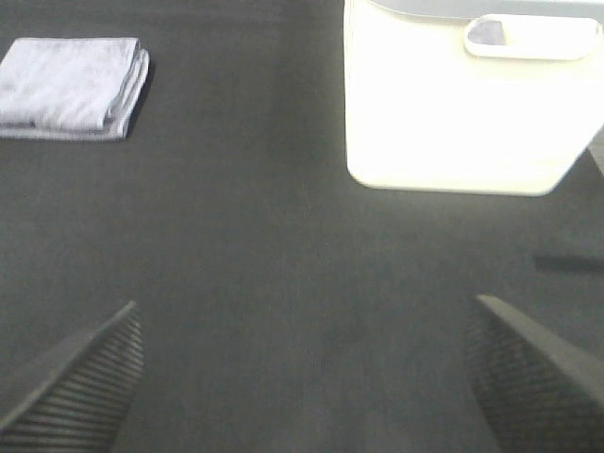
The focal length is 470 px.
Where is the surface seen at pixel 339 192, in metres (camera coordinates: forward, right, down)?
(0.477, 0.038, -0.018)

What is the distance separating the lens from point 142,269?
415 mm

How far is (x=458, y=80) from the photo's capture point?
1.192 ft

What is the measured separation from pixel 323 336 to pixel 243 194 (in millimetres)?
166

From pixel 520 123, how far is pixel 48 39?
1.816 feet

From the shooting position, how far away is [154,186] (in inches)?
18.70

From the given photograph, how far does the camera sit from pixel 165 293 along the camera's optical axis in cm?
40.1

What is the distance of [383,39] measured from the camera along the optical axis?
344mm

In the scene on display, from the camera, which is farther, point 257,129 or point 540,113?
point 257,129

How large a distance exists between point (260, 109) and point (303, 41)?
0.15 m

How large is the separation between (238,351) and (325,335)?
7.0 cm

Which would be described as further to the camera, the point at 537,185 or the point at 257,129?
the point at 257,129

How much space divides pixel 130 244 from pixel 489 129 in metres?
0.33

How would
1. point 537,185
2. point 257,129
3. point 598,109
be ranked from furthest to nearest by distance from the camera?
point 257,129 > point 537,185 > point 598,109

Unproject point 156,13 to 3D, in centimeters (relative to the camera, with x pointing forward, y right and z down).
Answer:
(67.1, -20.6, -27.7)

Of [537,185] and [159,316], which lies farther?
[537,185]

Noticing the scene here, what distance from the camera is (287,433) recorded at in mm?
336

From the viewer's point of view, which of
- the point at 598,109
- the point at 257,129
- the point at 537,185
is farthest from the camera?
the point at 257,129

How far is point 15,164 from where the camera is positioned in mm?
488

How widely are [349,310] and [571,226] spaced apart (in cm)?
23.7

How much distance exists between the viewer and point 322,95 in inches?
22.49

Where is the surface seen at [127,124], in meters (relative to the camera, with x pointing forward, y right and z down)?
(0.527, -0.193, -0.096)

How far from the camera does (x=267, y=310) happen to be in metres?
0.39
